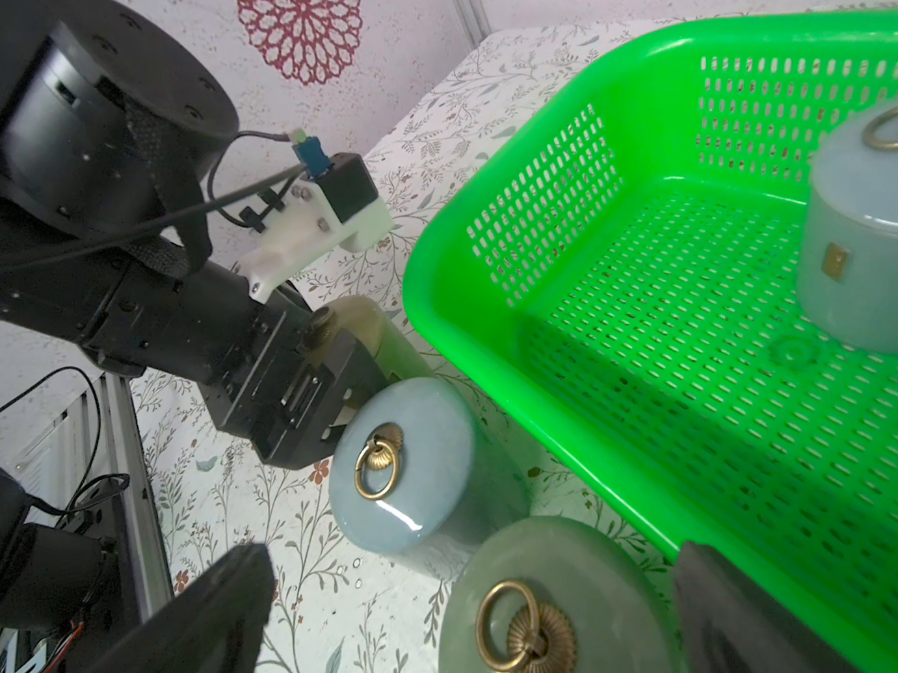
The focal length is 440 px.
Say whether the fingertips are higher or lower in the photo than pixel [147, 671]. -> higher
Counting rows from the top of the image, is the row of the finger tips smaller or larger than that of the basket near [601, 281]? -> larger
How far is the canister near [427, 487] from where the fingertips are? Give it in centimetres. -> about 10.1 centimetres
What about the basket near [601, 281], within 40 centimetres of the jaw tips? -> yes
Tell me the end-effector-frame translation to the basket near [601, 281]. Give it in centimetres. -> 9.4 centimetres right, 3.1 centimetres down and 24.3 centimetres forward
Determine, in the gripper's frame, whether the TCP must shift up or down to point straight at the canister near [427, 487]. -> down
